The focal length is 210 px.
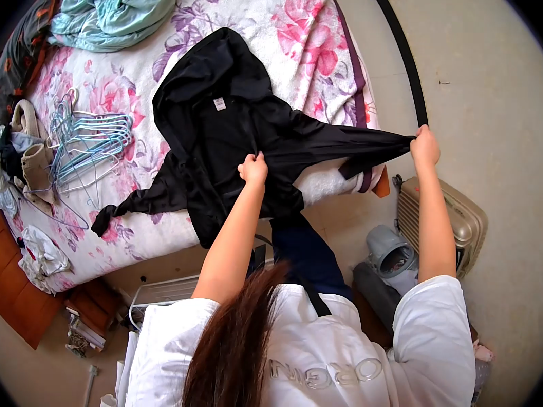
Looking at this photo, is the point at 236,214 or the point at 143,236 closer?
the point at 236,214

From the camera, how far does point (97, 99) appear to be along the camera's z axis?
1.236ft

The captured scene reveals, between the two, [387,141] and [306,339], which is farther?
[387,141]

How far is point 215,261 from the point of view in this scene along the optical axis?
312 millimetres

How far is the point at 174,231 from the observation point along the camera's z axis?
587 millimetres

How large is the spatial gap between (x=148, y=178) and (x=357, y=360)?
0.60 m

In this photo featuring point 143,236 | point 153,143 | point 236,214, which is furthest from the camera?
point 143,236

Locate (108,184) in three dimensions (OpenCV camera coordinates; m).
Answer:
(-0.497, -0.063, 0.490)

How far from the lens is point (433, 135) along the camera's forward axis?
344mm

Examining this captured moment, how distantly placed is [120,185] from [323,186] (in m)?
0.59

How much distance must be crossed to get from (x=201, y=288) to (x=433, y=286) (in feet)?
1.14

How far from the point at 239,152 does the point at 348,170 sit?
28.5 centimetres

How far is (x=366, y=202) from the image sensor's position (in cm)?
132.1

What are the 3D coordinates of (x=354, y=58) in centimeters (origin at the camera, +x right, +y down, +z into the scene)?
(20.7, -36.4, 39.8)

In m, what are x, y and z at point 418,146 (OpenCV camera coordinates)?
(0.315, -0.126, 0.355)

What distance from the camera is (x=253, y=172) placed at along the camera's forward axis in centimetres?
43.2

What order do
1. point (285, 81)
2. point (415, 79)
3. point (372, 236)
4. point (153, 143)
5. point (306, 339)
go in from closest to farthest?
point (306, 339) → point (285, 81) → point (153, 143) → point (415, 79) → point (372, 236)

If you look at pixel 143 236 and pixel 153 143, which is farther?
pixel 143 236

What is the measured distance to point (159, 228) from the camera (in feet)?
1.89

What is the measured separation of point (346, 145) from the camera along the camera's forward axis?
44.6cm

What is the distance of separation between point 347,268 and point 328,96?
4.308ft

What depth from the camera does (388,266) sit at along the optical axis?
3.927 feet

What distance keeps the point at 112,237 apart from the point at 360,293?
148.4 centimetres
